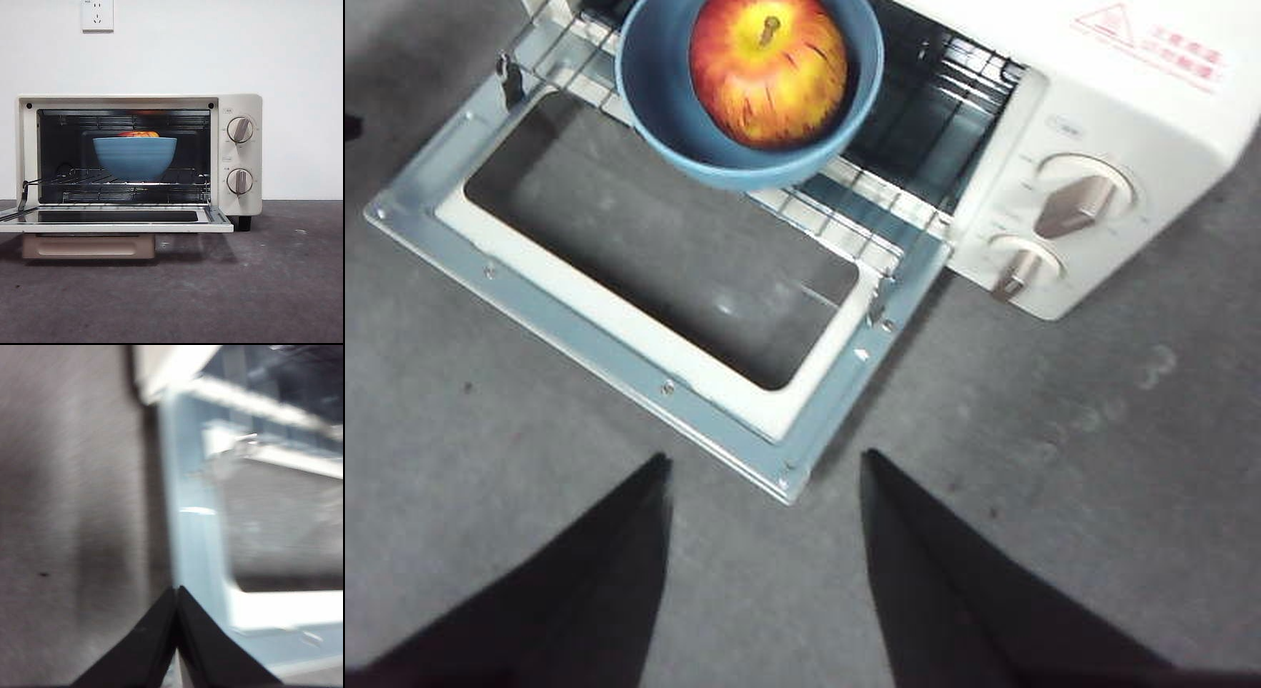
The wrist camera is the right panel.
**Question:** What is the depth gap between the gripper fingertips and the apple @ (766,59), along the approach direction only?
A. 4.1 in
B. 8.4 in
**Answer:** B.

